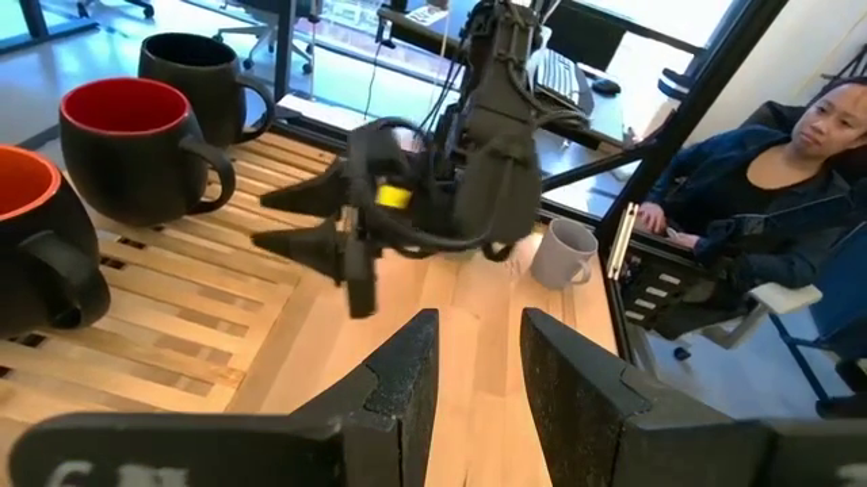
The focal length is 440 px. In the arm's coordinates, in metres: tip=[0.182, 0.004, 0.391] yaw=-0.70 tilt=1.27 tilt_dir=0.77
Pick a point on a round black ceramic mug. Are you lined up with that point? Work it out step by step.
Round black ceramic mug: at (56, 296)
Where the gripper would land if lowered vertically: below the image
Gap right in the image ≈ -0.208 m
Gap up in the image ≈ 0.121 m
Image right, in the arm's axes = (cos(yaw), sin(yaw)) = (cos(-0.70), sin(-0.70)) = (0.765, -0.644)
Image up, in the arm's axes = (-sin(yaw), cos(yaw)) = (0.644, 0.765)
Move = gap right × image right + gap up × image up = -0.208 × (0.765, -0.644) + 0.121 × (0.644, 0.765) = (-0.081, 0.227) m
Goal = tip + move = (0.182, 0.004) + (-0.081, 0.227) = (0.101, 0.231) m
Length of the move = √((-0.081)² + 0.227²) = 0.241 m
Lined up (within 0.02 m)? 0.241 ≥ 0.02, so no
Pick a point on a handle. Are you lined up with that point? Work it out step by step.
Handle: at (73, 269)
Where the gripper would land if lowered vertically: below the image
Gap right in the image ≈ -0.193 m
Gap up in the image ≈ 0.121 m
Image right, in the arm's axes = (cos(yaw), sin(yaw)) = (cos(-0.70), sin(-0.70)) = (0.765, -0.644)
Image up, in the arm's axes = (-sin(yaw), cos(yaw)) = (0.644, 0.765)
Move = gap right × image right + gap up × image up = -0.193 × (0.765, -0.644) + 0.121 × (0.644, 0.765) = (-0.070, 0.217) m
Goal = tip + move = (0.182, 0.004) + (-0.070, 0.217) = (0.112, 0.221) m
Length of the move = √((-0.070)² + 0.217²) = 0.228 m
Lined up (within 0.02 m)? 0.228 ≥ 0.02, so no
